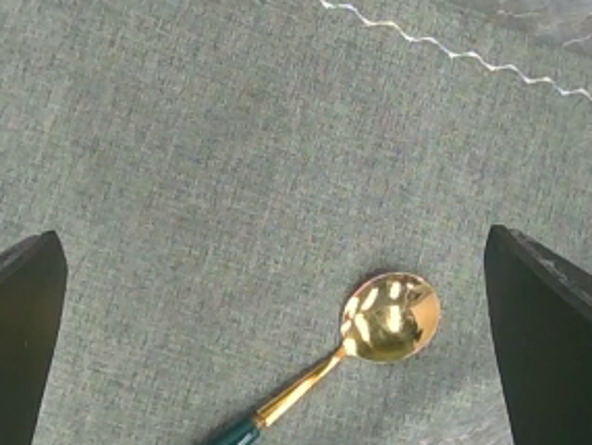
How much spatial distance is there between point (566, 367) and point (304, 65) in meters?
0.29

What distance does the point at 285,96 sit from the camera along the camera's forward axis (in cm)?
38.5

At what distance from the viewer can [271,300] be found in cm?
38.3

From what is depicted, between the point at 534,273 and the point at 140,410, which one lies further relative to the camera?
the point at 140,410

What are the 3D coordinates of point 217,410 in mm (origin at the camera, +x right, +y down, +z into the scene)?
(-36, 84, 377)

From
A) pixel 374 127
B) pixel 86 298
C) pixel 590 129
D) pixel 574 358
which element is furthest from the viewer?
pixel 590 129

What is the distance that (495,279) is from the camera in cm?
14.8

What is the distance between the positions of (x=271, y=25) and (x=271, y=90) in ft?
0.10

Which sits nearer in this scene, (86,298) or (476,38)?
(86,298)

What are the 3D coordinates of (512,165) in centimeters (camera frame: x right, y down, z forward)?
(11.0, -2.9, 41.5)

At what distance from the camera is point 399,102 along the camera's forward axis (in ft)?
1.31

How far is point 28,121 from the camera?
1.166ft

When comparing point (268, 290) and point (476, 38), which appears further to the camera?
point (476, 38)

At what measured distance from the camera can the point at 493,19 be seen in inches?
16.26

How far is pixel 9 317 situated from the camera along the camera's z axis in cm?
12.2

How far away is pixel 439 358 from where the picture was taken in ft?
1.32

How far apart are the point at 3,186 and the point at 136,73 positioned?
0.08 metres

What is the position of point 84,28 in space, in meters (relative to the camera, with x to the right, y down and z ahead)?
(-0.096, -0.088, 0.361)

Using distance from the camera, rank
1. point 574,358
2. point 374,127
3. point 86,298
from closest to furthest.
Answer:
point 574,358, point 86,298, point 374,127

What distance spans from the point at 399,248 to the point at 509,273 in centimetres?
26.2

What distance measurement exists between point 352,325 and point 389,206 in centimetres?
5.9

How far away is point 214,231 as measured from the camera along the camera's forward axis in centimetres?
37.6

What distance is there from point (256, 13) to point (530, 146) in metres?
0.16
